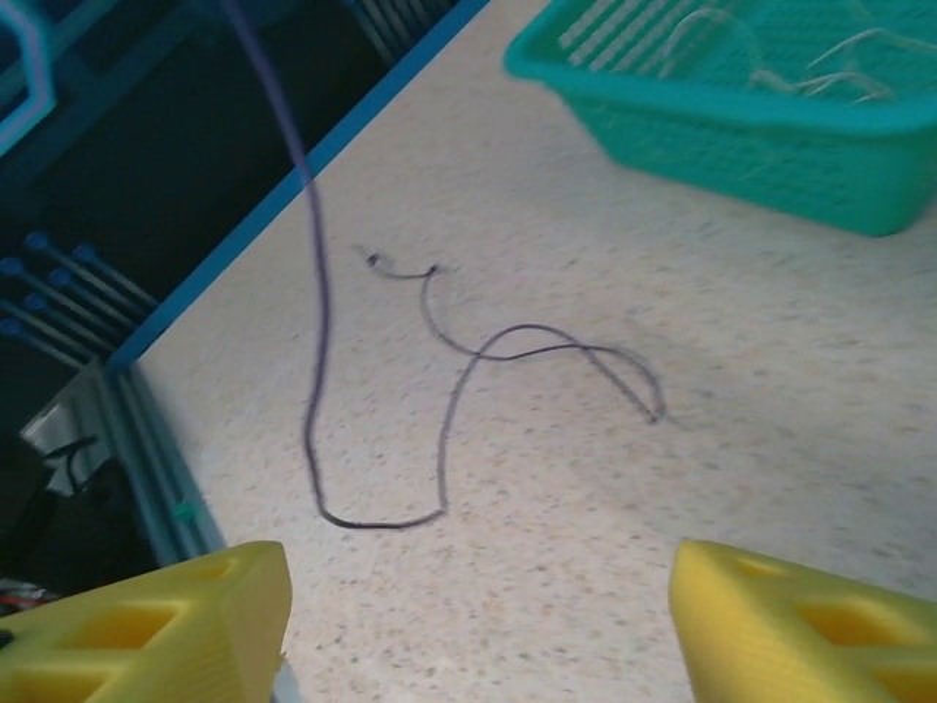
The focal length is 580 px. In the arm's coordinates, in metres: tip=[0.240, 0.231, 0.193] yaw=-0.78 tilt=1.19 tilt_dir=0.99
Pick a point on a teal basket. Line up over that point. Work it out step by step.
Teal basket: at (723, 95)
Going straight down, the gripper lands: below the picture
Gap right in the picture ~ 0.085 m
Gap up in the picture ~ 0.208 m
Picture right, in the arm's axes = (cos(yaw), sin(yaw)) = (cos(-0.78), sin(-0.78)) = (0.711, -0.703)
Picture up, in the arm's axes = (-sin(yaw), cos(yaw)) = (0.703, 0.711)
Move = gap right * picture right + gap up * picture up = 0.085 * (0.711, -0.703) + 0.208 * (0.703, 0.711) = (0.207, 0.088) m
New position = tip + move = (0.240, 0.231) + (0.207, 0.088) = (0.447, 0.319) m
Distance to move = sqrt(0.207**2 + 0.088**2) = 0.225 m
Lined up already (within 0.02 m)? 0.225 >= 0.02, so no
